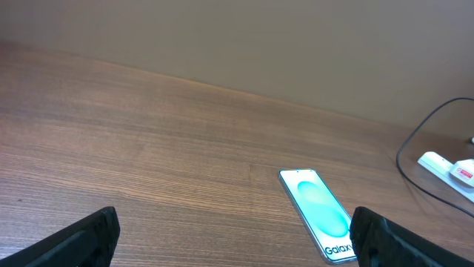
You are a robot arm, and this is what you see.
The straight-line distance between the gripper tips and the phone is 26.1 cm.
